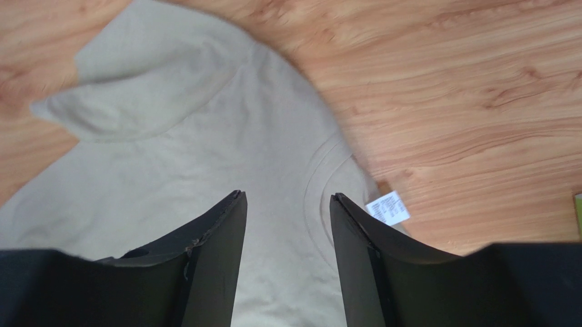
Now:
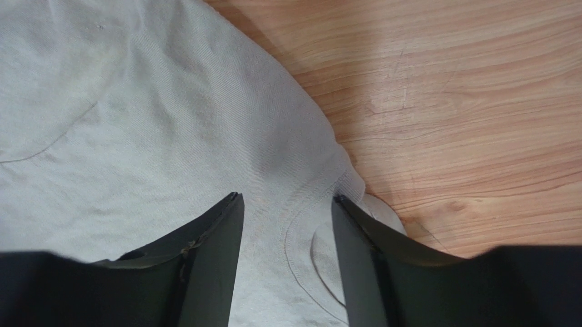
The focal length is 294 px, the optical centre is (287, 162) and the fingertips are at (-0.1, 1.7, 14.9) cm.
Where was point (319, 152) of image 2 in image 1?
[328, 135]
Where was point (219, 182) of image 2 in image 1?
[268, 154]
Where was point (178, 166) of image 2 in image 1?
[245, 142]
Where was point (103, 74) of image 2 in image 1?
[217, 86]
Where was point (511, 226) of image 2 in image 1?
[442, 187]
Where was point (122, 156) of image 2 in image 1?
[213, 134]
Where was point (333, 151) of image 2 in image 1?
[336, 136]
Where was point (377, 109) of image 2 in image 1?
[358, 111]
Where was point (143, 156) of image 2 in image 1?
[226, 135]
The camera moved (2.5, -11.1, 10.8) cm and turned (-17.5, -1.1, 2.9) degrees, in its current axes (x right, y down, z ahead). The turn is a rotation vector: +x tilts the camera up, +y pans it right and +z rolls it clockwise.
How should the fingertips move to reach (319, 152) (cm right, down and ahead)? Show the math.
Same point in image 1: (328, 135)
Lens distortion: small
With the camera's turn undone = (328, 135) rotated by (17.5, 1.1, -2.9) degrees = (333, 36)
Parallax in y = 36 - 152 = -116 px
Pixels from centre = 36 - 162 = -126 px
Depth = (focal length * move down - pixels from centre * move ahead) / parallax = (294 * (-11.1) - (-126) * 10.8) / (-116) = (-3263.4 - (-1360.8)) / (-116) = -1902.6 / (-116) = 16.4 cm
Right of the camera = (x - centre x) * depth / focal length = (319 - 287) * 16.4 / 294 = 1.8 cm
Down from the camera = (y - centre y) * depth / focal length = (152 - 162) * 16.4 / 294 = -0.6 cm
Offset = (right, down, depth) - fingertips = (1.8, -0.6, 16.4) - (-0.1, 1.7, 14.9) = (1.9, -2.3, 1.5) cm
Would closing now pinch that exact spot? no
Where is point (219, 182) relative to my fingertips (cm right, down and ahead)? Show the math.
Same point in image 1: (268, 154)
Lens distortion: small
With the camera's turn undone = (268, 154) rotated by (17.5, 1.1, -2.9) degrees = (270, 61)
Parallax in y = 61 - 182 = -121 px
Pixels from centre = 61 - 162 = -101 px
Depth = (focal length * move down - pixels from centre * move ahead) / parallax = (294 * (-11.1) - (-101) * 10.8) / (-121) = (-3263.4 - (-1090.8)) / (-121) = -2172.6 / (-121) = 18.0 cm
Right of the camera = (x - centre x) * depth / focal length = (219 - 287) * 18.0 / 294 = -4.2 cm
Down from the camera = (y - centre y) * depth / focal length = (182 - 162) * 18.0 / 294 = 1.2 cm
Offset = (right, down, depth) - fingertips = (-4.2, 1.2, 18.0) - (-0.1, 1.7, 14.9) = (-4.1, -0.5, 3.1) cm
Would closing now pinch that exact spot? no
